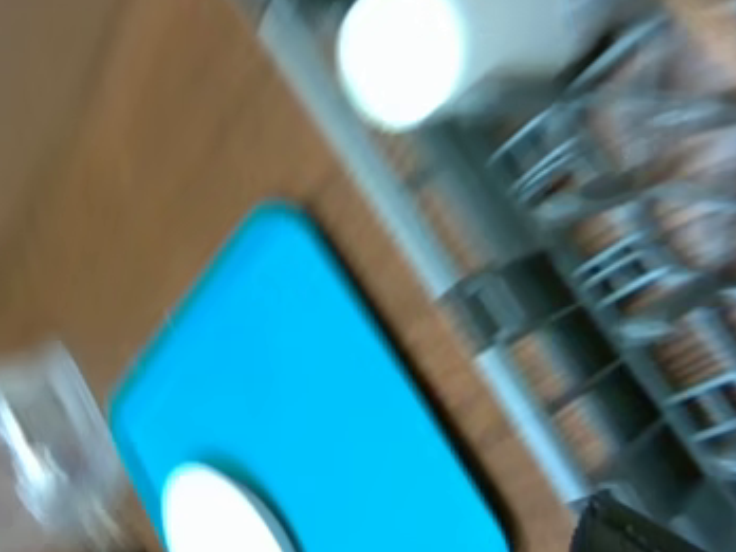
Between point [371, 400] and the cup located at [409, 37], the lens is nearest to the cup located at [409, 37].
Between point [595, 106] and point [553, 436], the lens is nearest to point [553, 436].
Between point [445, 56] and point [159, 457], the lens is nearest to point [445, 56].
Judging by eye, point [540, 445] is 28.5 centimetres from the camera.
Judging by eye, point [601, 72] is 32.6 centimetres from the camera.
Measured in 3D, the distance from the cup located at [409, 37] to point [445, 56] is 1.6 centimetres.
